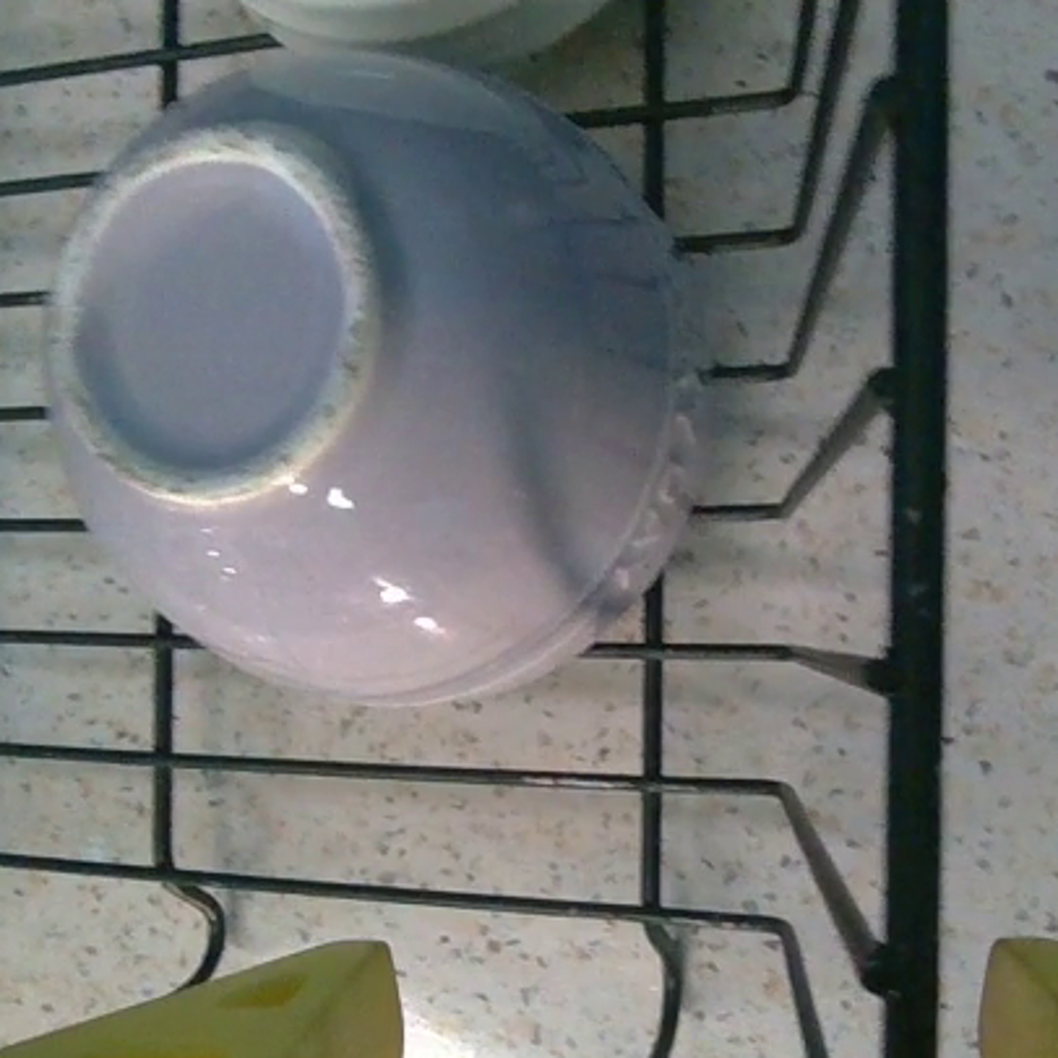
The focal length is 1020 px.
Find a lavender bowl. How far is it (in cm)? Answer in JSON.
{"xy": [355, 366], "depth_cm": 13.2}
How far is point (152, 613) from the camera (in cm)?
24.7
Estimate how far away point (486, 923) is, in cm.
22.4
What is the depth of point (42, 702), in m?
0.256
